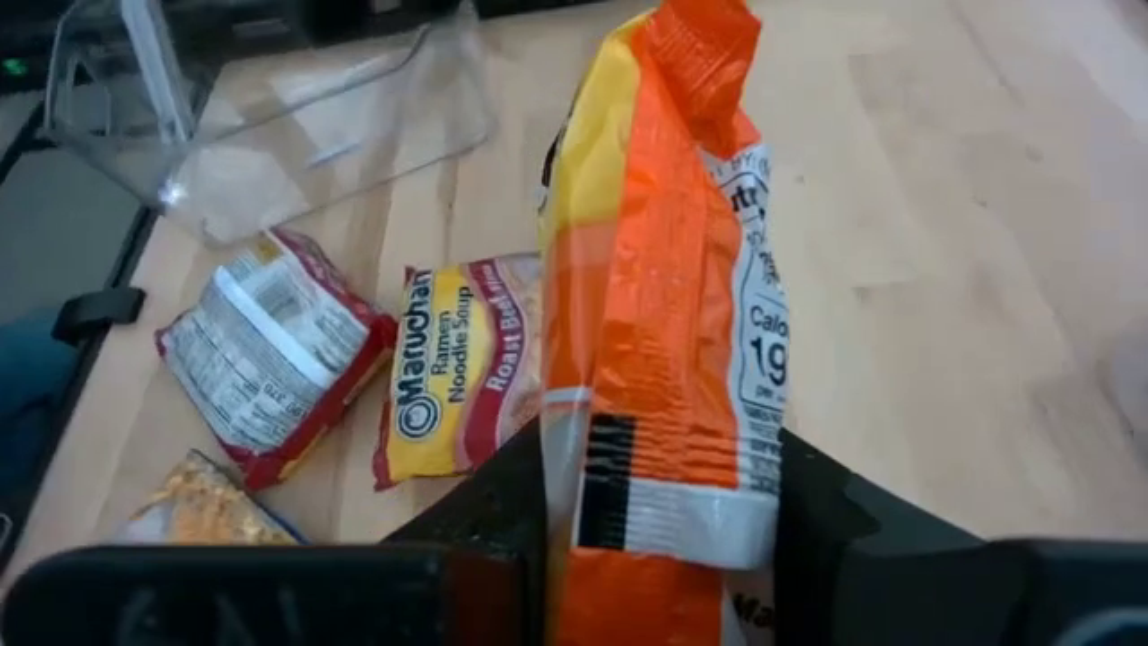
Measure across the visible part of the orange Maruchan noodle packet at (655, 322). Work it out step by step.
Real size ≈ 3.2 cm
Edge pixels: (544, 322), (786, 322)
Size in the image = 786 - 544 = 242 px
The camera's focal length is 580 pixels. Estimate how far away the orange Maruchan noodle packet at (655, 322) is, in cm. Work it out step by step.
Depth = focal length * real size / size in the image = 580 * 3.2 / 242 = 7.7 cm
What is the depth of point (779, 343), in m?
0.07
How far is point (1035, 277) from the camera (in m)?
0.30
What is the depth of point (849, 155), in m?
0.36
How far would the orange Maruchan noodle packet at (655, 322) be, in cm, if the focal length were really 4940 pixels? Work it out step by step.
Depth = focal length * real size / size in the image = 4940 * 3.2 / 242 = 65.3 cm
